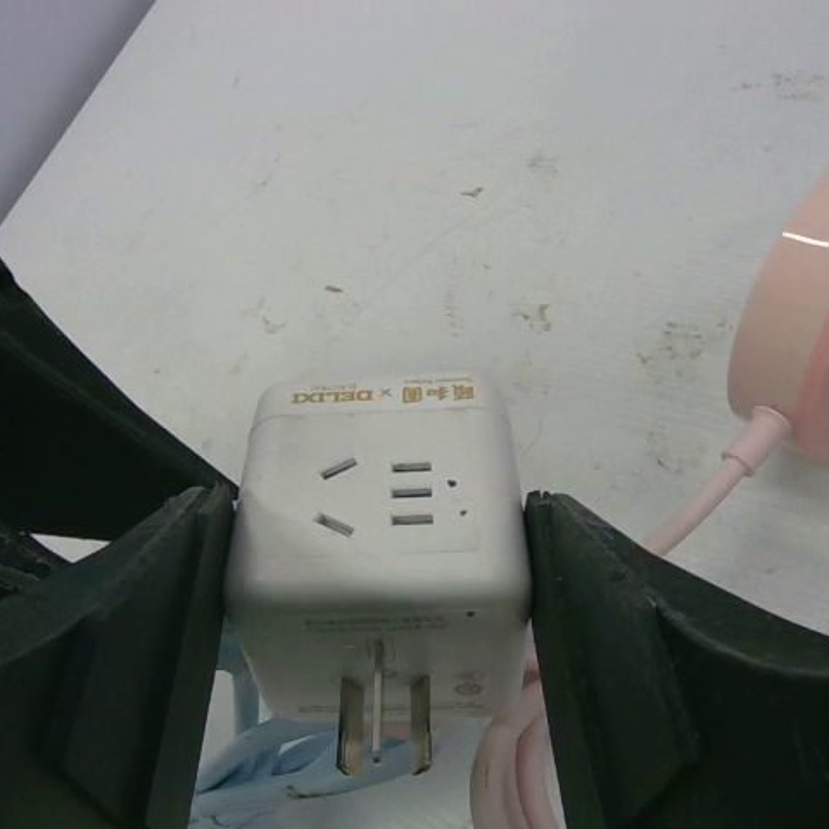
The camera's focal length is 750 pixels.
object width the white adapter located at x=377, y=591	54 mm
depth reading for the white adapter located at x=377, y=591	130 mm
